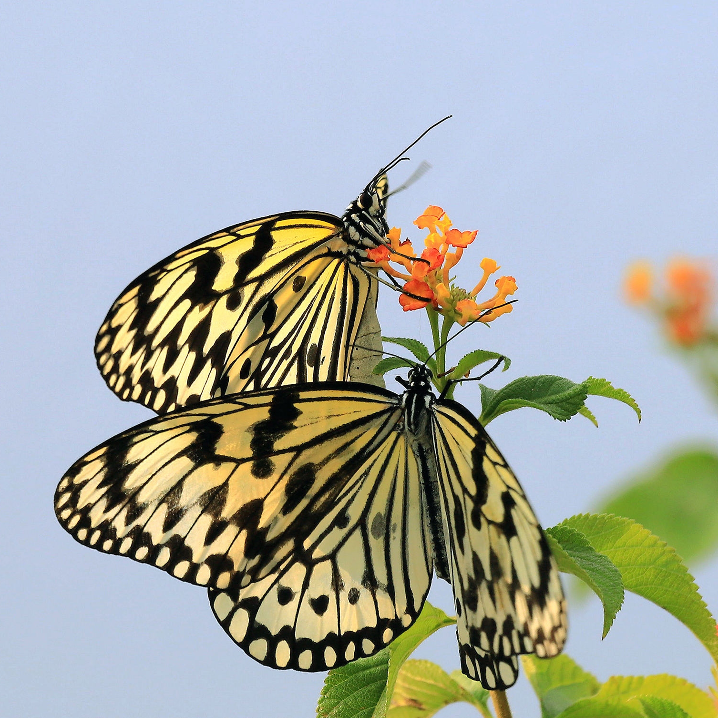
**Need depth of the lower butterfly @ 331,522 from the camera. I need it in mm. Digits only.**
269

